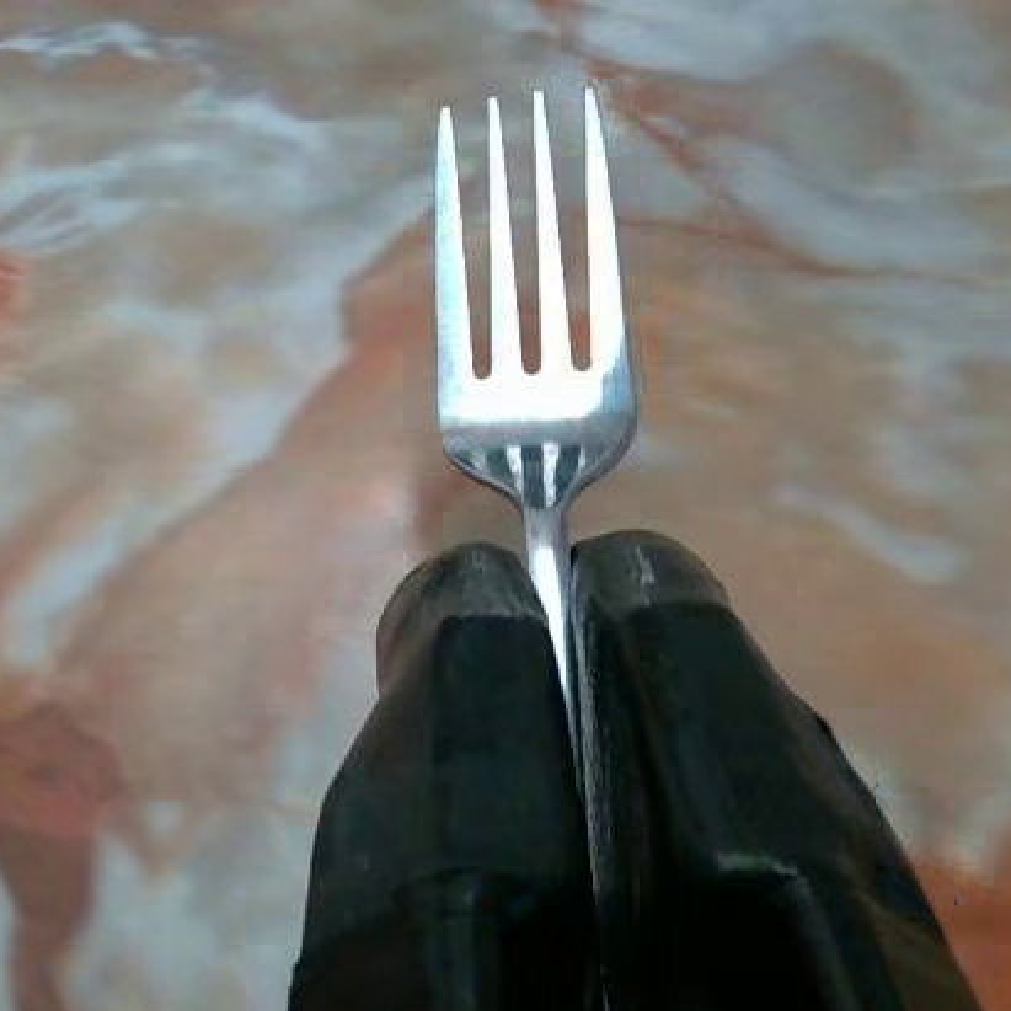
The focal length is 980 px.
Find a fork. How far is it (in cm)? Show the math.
Position in the image: (542, 431)
Endpoints: (438, 416), (635, 412)
Span in pixels = sqrt((635 - 438)**2 + (416 - 412)**2) = 197 px
Real span ~ 2.4 cm
Distance = focal length * real span / span in pixels = 980 * 2.4 / 197 = 11.9 cm
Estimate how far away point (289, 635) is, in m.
0.149
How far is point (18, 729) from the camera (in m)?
0.139
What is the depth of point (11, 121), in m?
0.234
